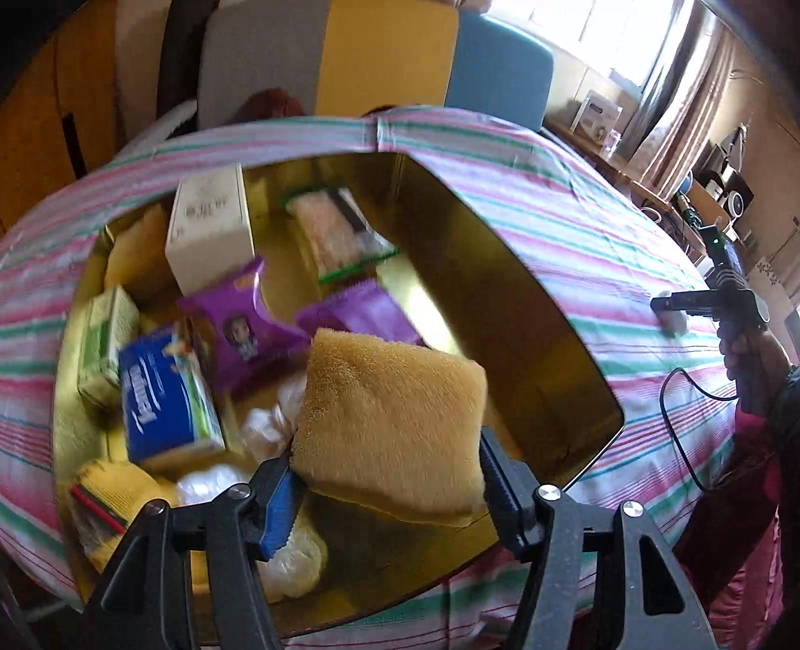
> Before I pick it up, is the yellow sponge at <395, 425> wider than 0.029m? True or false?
True
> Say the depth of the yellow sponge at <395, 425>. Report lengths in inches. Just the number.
3.6
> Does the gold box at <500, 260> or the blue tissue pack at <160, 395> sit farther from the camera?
gold box
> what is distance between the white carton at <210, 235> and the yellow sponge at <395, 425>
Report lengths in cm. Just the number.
14.0
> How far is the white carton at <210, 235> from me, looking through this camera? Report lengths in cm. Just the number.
13.8
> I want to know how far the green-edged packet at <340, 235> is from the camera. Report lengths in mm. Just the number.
191
